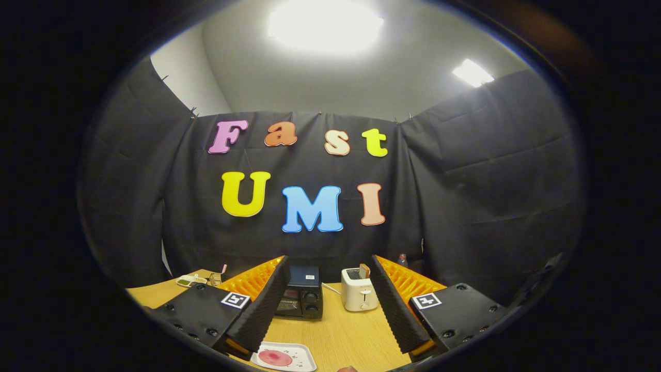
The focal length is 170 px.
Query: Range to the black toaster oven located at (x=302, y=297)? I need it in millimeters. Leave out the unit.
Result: 405
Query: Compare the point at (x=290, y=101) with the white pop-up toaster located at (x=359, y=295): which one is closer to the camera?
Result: white pop-up toaster located at (x=359, y=295)
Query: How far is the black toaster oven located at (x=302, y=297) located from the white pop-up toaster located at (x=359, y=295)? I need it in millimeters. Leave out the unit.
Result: 196
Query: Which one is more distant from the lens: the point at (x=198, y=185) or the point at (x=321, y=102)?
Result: point at (x=321, y=102)
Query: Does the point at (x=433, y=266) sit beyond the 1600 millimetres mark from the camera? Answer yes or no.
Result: No.
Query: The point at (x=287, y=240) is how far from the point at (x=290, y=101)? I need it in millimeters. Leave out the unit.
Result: 1885
